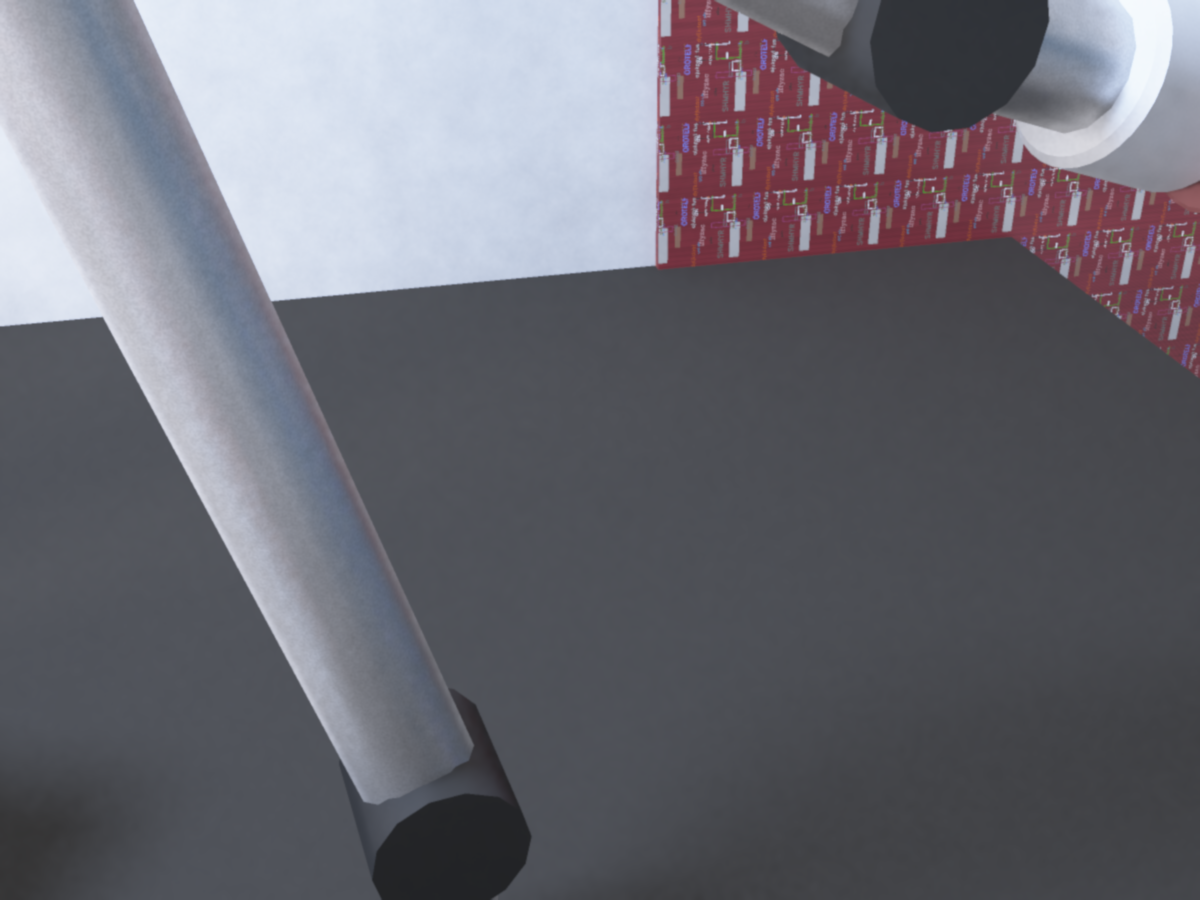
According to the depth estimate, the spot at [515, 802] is 47 cm from the camera.
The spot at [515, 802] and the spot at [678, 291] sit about 75 cm from each other.
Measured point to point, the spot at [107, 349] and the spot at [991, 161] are 76 cm apart.
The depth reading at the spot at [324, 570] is 41 cm.
